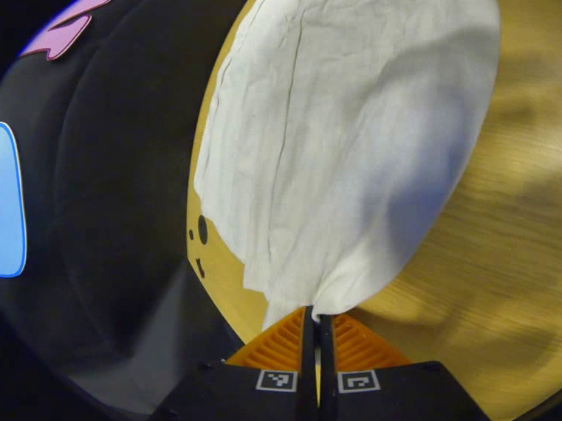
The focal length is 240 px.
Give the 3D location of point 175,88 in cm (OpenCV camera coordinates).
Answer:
(-22.3, -26.8, 37.9)

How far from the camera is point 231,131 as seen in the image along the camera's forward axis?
11.28 inches

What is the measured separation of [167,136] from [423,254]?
1.585 feet

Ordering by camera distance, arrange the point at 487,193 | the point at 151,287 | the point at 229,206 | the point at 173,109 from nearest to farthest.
the point at 487,193 < the point at 229,206 < the point at 173,109 < the point at 151,287

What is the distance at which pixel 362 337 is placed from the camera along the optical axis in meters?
0.094

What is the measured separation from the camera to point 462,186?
0.085 metres

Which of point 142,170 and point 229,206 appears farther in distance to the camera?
point 142,170

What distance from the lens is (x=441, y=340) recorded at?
8.8 cm

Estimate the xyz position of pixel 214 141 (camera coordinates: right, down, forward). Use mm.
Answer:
(-106, -118, 344)

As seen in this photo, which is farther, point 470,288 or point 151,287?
point 151,287

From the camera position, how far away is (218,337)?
0.527 m

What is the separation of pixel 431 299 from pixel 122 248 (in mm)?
516

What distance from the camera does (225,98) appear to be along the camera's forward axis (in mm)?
311

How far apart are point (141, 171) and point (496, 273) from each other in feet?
1.688

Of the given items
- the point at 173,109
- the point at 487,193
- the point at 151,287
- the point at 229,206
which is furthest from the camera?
the point at 151,287

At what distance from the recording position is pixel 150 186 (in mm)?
432

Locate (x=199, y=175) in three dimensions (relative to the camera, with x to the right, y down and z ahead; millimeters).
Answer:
(-152, -70, 412)

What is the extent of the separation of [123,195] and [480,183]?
50.3cm

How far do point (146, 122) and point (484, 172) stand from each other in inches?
19.21

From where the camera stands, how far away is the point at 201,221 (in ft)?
1.397

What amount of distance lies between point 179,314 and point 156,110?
20.23 inches

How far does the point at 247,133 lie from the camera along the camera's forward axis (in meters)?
0.249

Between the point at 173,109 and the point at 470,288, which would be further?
the point at 173,109
